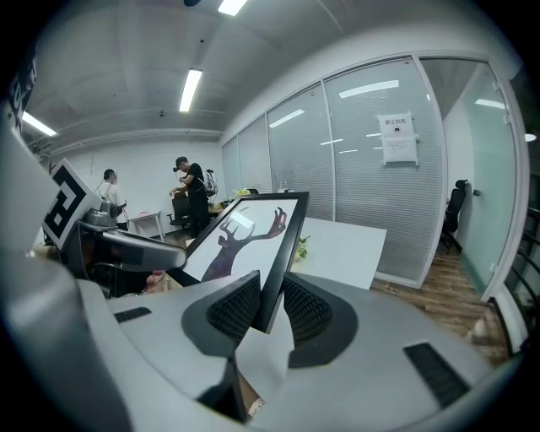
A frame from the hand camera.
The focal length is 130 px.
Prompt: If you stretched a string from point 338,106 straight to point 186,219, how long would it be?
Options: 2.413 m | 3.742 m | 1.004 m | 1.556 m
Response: 3.742 m

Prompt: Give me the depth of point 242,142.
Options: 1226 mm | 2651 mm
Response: 2651 mm

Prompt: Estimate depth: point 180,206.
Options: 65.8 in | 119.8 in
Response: 119.8 in

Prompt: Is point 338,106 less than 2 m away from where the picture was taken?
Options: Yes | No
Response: Yes

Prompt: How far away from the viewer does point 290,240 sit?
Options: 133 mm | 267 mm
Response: 133 mm

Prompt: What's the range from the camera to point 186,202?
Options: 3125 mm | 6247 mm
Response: 3125 mm

